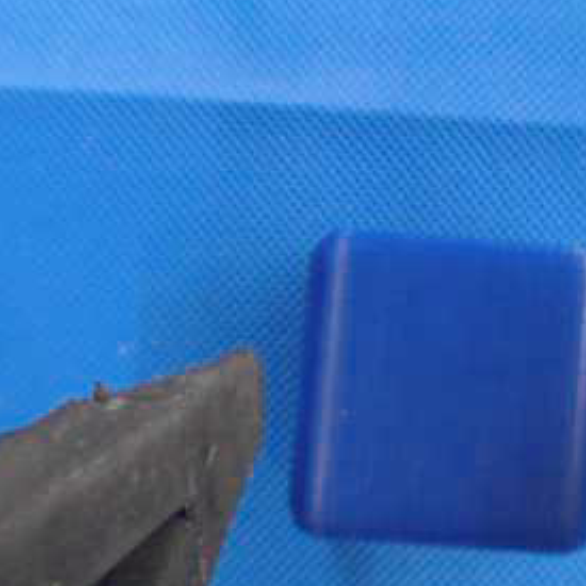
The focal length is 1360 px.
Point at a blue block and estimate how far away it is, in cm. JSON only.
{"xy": [450, 386], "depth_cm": 18.2}
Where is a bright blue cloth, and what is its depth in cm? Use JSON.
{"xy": [493, 1], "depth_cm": 22.7}
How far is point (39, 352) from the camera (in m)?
0.218
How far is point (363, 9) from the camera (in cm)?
22.5
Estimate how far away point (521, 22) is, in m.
0.227
